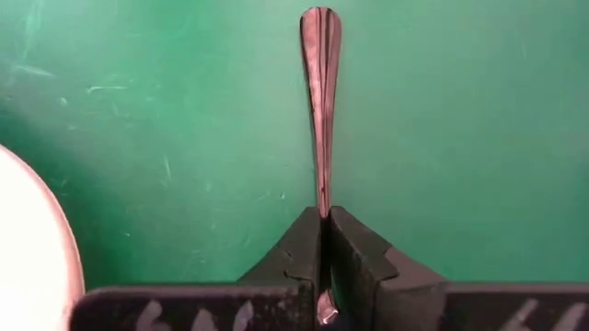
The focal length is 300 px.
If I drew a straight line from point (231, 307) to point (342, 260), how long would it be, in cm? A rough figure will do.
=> 5 cm
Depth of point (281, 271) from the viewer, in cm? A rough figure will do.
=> 6 cm
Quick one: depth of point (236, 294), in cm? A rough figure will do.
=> 4 cm
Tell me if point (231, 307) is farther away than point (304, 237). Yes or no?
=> no
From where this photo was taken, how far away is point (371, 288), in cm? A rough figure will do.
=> 6 cm
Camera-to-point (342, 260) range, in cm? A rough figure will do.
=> 8 cm
